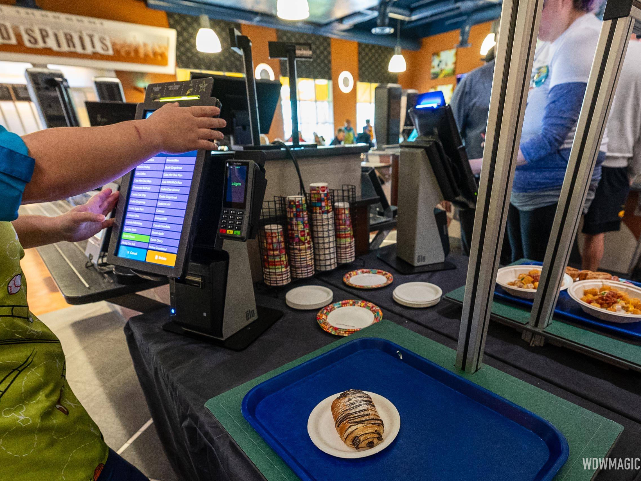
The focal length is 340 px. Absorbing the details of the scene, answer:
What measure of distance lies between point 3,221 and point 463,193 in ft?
4.27

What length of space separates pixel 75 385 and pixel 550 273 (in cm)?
235

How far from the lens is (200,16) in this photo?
619 cm

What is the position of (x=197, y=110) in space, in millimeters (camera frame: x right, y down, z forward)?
(-248, -263, 681)

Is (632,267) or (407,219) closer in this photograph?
(407,219)

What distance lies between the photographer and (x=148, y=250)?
0.82 m

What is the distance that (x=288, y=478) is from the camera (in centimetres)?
49

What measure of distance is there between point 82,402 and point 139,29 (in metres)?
6.04

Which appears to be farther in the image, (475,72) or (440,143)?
(475,72)

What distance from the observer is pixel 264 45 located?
7.26 meters

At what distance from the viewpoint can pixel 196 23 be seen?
648 cm

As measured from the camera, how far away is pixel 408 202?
51.3 inches

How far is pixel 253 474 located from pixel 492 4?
898 centimetres

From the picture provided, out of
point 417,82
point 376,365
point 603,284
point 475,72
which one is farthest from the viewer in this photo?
point 417,82

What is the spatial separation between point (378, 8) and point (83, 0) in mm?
5159

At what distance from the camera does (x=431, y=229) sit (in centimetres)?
128

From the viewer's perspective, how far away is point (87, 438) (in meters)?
0.65

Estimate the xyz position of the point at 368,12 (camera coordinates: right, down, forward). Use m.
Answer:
(0.98, -4.70, 7.01)

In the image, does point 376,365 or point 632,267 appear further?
point 632,267

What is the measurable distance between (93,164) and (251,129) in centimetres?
103

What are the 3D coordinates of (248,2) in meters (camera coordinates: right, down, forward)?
(-1.32, -4.36, 6.22)

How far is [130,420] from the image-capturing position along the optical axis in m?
1.66

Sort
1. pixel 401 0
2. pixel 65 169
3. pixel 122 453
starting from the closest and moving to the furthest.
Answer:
pixel 65 169 → pixel 122 453 → pixel 401 0
